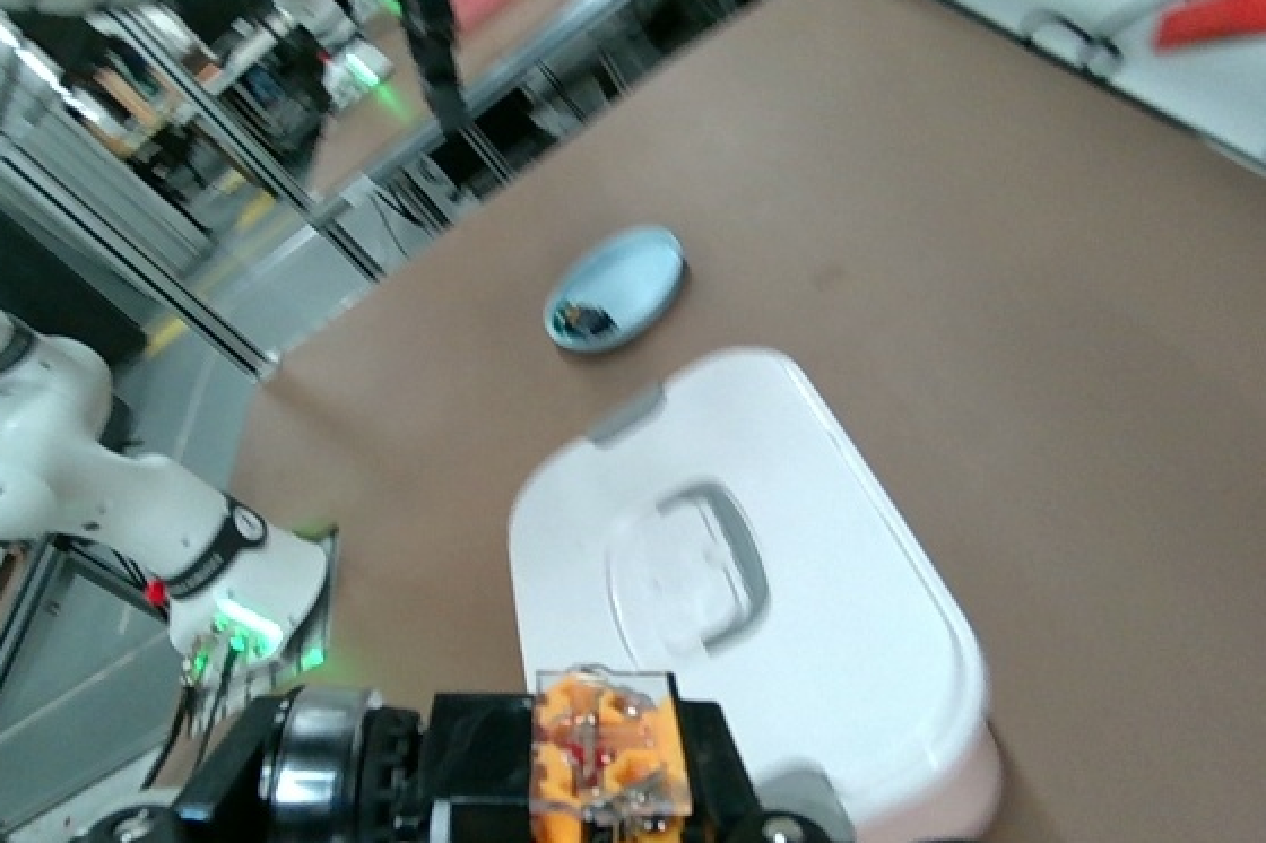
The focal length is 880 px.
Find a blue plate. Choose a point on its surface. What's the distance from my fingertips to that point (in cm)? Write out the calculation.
Where the fingertips would meet: at (492, 740), depth ≈ 16.4 cm
Blue plate: at (613, 290), depth ≈ 100.7 cm
Ahead = object depth − fingertip depth = 100.7 − 16.4 = 84.3 cm
Right of the fingertips ≈ 8.3 cm
Down from the fingertips ≈ -21.1 cm
Straight-line distance = √(ahead² + right² + down²) = √(84.3² + 8.3² + (-21.1)²) = 87.3 cm
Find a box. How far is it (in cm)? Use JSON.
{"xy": [772, 577], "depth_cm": 46.8}
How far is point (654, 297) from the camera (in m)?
0.954
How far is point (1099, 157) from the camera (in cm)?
73.1
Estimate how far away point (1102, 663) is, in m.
0.493
